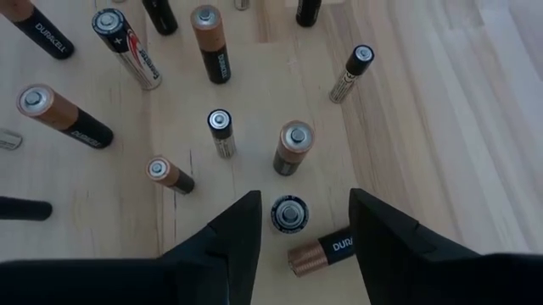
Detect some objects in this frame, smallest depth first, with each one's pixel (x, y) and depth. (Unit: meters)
black and silver battery: [289, 214]; 0.100 m
copper and black battery: [40, 102]; 0.107 m
copper and black battery: [297, 137]; 0.109 m
copper and black battery: [159, 169]; 0.109 m
copper and black battery: [220, 122]; 0.115 m
copper and black battery: [110, 24]; 0.119 m
copper and black battery: [11, 208]; 0.119 m
copper and black battery: [206, 20]; 0.122 m
copper and black battery: [362, 56]; 0.128 m
copper and black battery: [23, 13]; 0.133 m
copper and black battery: [335, 247]; 0.133 m
copper and black battery: [9, 140]; 0.146 m

